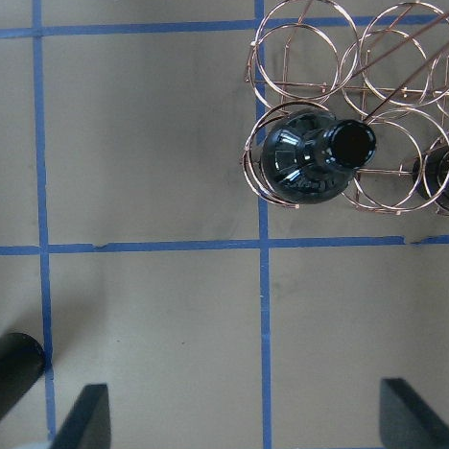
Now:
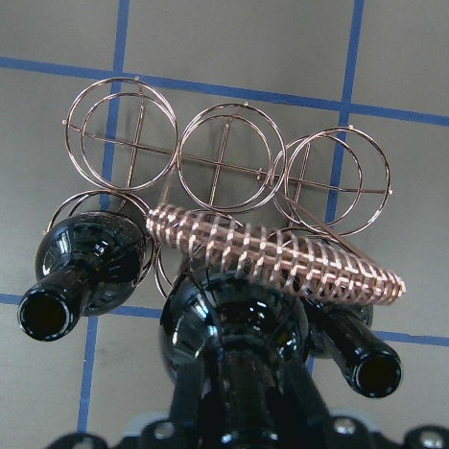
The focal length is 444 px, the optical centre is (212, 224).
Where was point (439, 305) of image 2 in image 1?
out of view
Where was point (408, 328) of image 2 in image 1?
out of view
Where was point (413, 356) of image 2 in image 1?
out of view
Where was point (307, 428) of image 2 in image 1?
on the gripper
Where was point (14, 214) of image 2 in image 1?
[181, 165]
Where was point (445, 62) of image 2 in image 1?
out of view
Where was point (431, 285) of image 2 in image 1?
out of view
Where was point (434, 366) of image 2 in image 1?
out of view
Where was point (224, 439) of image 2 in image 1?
out of view
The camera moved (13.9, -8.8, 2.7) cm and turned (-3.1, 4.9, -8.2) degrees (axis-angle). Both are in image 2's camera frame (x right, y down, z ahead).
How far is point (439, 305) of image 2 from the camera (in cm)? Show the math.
In image 1: out of view, so can't triangulate
Depth ≈ 48.8 cm
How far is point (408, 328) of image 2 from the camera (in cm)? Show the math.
In image 1: out of view, so can't triangulate
Depth ≈ 48.9 cm
